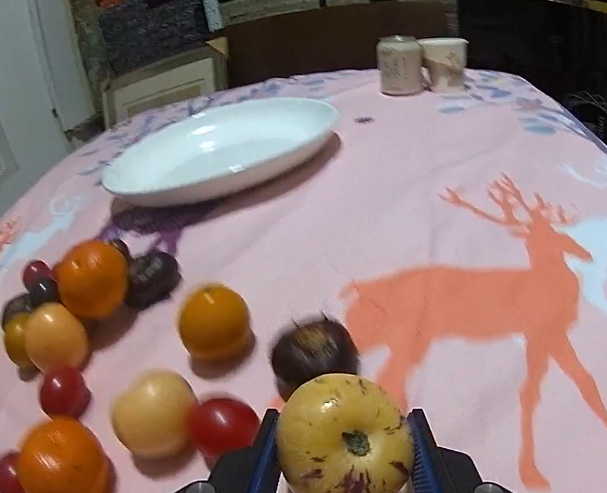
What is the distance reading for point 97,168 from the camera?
21.61 inches

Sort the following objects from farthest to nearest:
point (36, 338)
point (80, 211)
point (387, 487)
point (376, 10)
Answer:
1. point (376, 10)
2. point (80, 211)
3. point (36, 338)
4. point (387, 487)

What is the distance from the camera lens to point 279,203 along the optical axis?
0.32 metres

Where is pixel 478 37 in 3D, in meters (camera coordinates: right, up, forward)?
(0.607, 0.818, 1.197)

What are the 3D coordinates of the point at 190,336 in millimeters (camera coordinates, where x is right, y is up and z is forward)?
(-55, -41, 177)

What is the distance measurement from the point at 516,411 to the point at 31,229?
53.9 cm

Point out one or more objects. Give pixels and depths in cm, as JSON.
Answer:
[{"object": "orange fruit", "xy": [214, 320], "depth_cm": 17.5}, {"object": "dark purple fruit", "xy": [315, 352], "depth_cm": 15.9}]

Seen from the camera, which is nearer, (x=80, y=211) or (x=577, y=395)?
(x=577, y=395)

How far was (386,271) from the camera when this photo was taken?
0.22m

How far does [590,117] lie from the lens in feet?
3.47

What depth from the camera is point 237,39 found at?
1.38 metres

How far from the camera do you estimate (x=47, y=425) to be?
5.24 inches

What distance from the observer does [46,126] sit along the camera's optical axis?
1361 millimetres

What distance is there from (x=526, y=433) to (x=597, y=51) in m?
1.90

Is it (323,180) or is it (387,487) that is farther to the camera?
(323,180)

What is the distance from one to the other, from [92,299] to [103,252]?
29 mm

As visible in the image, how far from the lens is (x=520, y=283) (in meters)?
0.19

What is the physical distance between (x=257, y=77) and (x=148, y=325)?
1.41 meters
